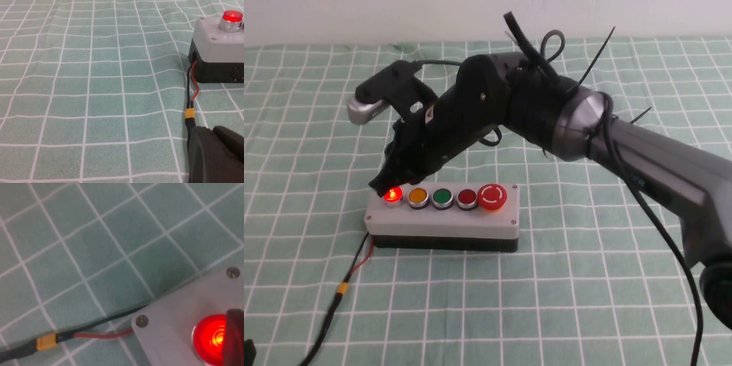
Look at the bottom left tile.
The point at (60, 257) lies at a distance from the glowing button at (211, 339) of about 16.2cm.
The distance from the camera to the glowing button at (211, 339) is 15.9cm.
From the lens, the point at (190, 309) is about 17.6cm away.
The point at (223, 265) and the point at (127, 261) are 7.8cm apart.
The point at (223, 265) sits 24.6cm from the camera.
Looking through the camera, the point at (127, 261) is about 26.3cm away.
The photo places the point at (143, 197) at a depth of 28.1cm.
